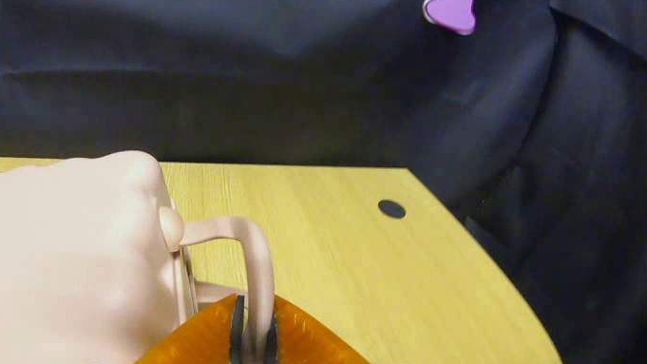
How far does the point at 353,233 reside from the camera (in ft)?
1.463

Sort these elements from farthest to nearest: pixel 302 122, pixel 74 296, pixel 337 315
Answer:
pixel 302 122, pixel 337 315, pixel 74 296

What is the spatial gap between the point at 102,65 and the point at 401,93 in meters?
0.518

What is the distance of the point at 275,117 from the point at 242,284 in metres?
0.306

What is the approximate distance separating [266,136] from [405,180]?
31.9 centimetres

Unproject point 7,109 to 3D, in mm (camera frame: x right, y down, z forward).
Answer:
(-492, -130, 261)

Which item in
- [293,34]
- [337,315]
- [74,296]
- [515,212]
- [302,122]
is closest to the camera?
[74,296]

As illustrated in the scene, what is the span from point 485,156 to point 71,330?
0.831 metres

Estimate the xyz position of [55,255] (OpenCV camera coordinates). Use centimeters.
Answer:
(-11.8, 4.1, 9.2)

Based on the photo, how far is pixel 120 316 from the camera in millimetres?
92

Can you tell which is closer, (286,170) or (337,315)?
(337,315)

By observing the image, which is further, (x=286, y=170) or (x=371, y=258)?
(x=286, y=170)

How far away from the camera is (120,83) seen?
0.340m

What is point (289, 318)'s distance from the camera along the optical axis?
11.6 centimetres

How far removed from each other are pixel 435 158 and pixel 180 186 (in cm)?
55.4

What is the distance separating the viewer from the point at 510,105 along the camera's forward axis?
2.104 feet

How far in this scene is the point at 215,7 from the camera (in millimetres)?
334

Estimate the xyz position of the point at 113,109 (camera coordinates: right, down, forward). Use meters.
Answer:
(-0.310, -0.124, 0.359)

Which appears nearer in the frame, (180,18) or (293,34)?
(180,18)

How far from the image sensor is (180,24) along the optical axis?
0.329 meters

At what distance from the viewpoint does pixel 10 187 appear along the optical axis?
9.7 cm

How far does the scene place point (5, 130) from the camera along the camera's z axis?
0.276 metres

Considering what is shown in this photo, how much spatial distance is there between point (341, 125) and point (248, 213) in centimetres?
25.1
